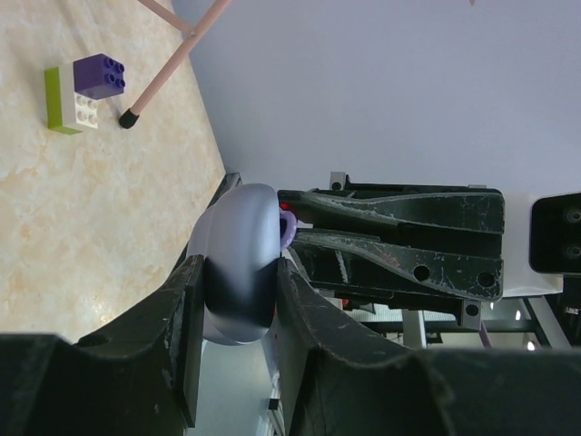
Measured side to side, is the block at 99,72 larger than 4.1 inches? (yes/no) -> No
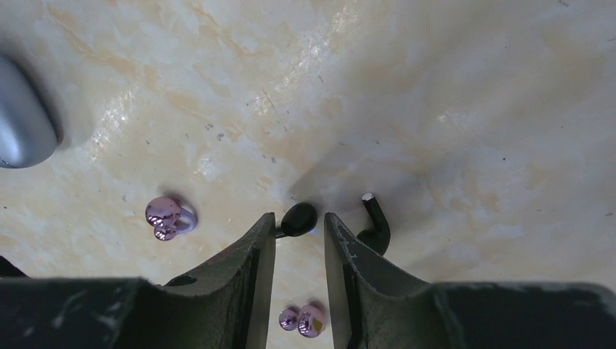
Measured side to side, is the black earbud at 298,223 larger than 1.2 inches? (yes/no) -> No
